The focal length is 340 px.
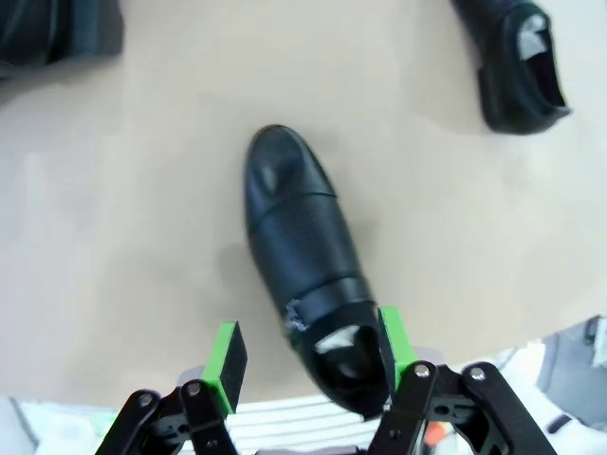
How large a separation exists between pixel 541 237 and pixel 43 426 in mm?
855

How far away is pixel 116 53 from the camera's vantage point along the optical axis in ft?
0.87

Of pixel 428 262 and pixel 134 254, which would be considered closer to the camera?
pixel 134 254

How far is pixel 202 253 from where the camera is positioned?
32.2cm

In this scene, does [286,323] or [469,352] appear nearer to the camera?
[286,323]

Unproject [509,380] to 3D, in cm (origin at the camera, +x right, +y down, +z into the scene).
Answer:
(37.2, 26.9, 51.0)

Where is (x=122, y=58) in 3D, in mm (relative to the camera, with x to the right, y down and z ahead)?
(-180, -172, 275)

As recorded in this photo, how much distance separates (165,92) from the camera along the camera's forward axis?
0.946ft

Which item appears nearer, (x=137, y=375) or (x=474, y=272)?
(x=137, y=375)

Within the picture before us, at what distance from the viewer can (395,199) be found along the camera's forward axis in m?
0.34

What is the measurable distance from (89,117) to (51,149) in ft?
0.18

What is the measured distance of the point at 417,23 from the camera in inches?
12.05

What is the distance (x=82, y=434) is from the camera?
1.448 feet

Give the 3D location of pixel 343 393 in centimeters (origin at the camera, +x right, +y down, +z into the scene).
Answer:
(3.3, 13.7, 27.1)

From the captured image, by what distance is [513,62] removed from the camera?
0.814 ft

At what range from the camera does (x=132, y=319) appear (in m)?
0.32

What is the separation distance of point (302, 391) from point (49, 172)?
0.36 meters

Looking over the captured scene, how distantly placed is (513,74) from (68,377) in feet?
1.91

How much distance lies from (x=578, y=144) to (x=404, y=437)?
1.605 ft

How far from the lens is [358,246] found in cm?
34.2

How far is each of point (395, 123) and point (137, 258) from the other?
0.29 m
